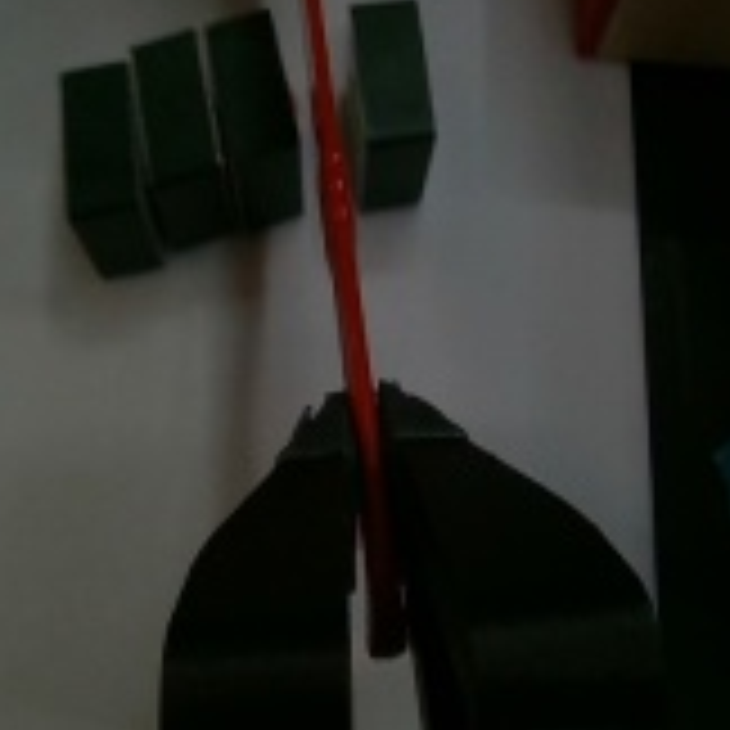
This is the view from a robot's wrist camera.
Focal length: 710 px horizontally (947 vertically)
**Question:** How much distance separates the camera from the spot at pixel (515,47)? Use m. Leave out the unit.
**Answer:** 0.26

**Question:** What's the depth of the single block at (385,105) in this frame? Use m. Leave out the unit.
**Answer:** 0.21

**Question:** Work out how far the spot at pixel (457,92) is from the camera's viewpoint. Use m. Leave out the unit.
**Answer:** 0.25

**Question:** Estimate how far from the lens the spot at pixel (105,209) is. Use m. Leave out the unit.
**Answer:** 0.20

